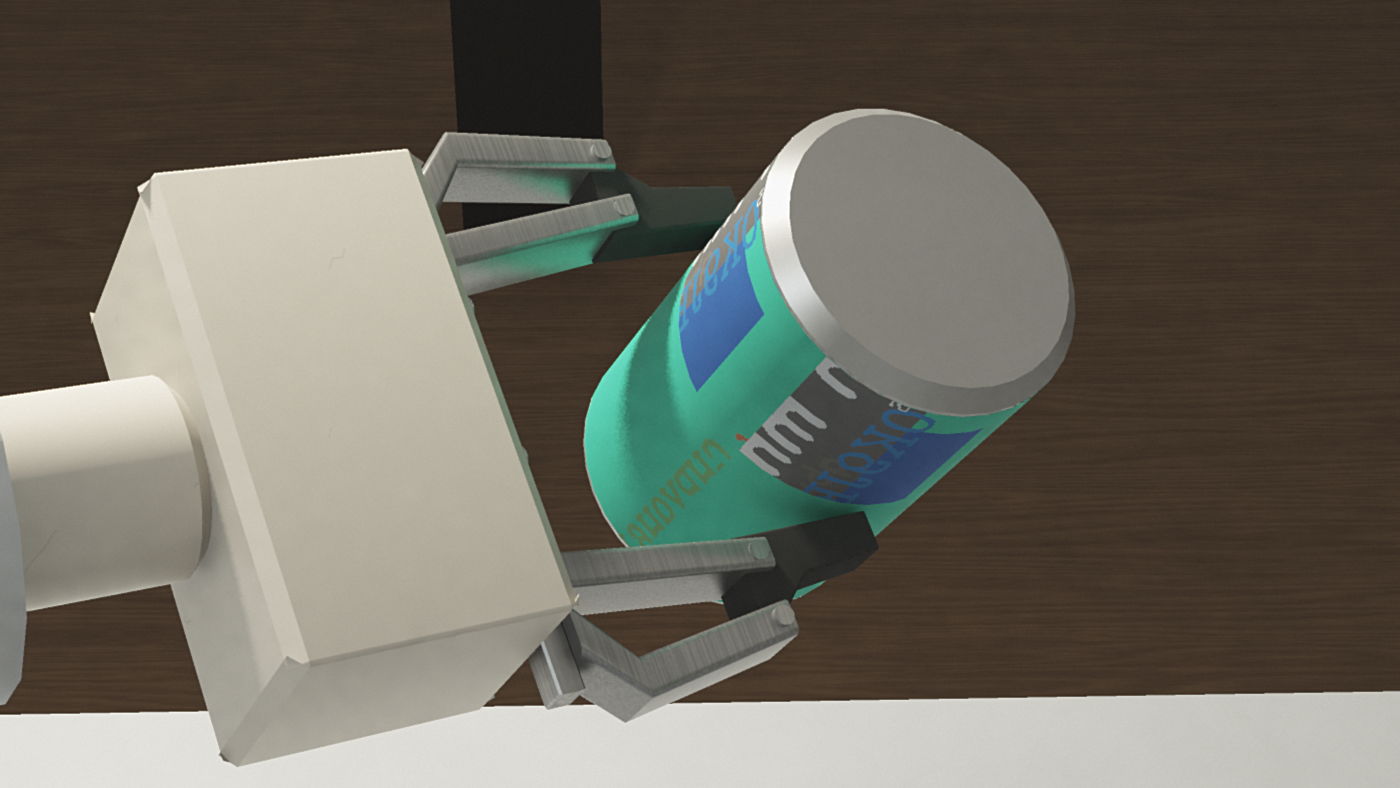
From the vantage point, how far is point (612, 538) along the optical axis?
6.279ft

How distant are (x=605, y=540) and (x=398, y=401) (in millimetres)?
1481

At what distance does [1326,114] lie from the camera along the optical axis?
101.05 inches

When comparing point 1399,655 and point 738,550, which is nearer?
point 738,550

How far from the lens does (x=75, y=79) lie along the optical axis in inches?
103.18

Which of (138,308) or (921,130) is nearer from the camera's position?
(138,308)

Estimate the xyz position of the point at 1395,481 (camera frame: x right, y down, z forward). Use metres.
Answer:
(0.608, 0.076, 1.988)

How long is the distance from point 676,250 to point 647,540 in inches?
2.66

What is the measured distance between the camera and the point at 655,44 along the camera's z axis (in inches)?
106.57

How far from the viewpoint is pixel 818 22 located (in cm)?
276.0

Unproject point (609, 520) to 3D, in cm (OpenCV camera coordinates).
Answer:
(-2.1, 3.0, 53.5)

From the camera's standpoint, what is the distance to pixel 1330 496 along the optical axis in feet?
6.460

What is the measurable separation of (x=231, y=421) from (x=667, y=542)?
5.28 inches

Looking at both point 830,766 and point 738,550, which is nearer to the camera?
point 738,550

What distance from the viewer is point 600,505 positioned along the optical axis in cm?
53.7

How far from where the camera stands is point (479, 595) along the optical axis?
423mm

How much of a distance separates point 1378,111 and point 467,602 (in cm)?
232.7
